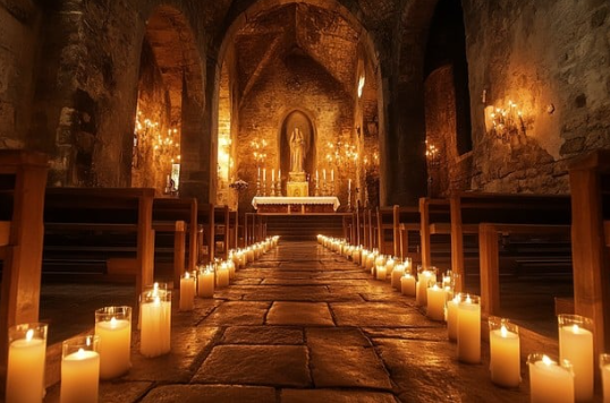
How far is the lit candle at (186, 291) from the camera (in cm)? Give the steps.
Edges: (187, 271), (186, 311)
True size ≈ 27.7 cm
Apparent size = √((187 − 186)² + (311 − 271)²) = 40 px
Focal length ≈ 360 px
Depth = focal length × true size ÷ apparent size = 360 × 27.7 ÷ 40 = 249.3 cm
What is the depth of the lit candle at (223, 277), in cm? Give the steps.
Edges: (222, 263), (222, 287)
True size ≈ 22.9 cm
Apparent size = 287 − 263 = 24 px
Depth = focal length × true size ÷ apparent size = 360 × 22.9 ÷ 24 = 343.5 cm
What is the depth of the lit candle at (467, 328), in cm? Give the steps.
Edges: (468, 294), (468, 363)
True size ≈ 32.1 cm
Apparent size = 363 − 294 = 69 px
Depth = focal length × true size ÷ apparent size = 360 × 32.1 ÷ 69 = 167.5 cm
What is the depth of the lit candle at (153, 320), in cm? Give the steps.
Edges: (155, 283), (155, 357)
True size ≈ 35.5 cm
Apparent size = 357 − 283 = 74 px
Depth = focal length × true size ÷ apparent size = 360 × 35.5 ÷ 74 = 172.7 cm
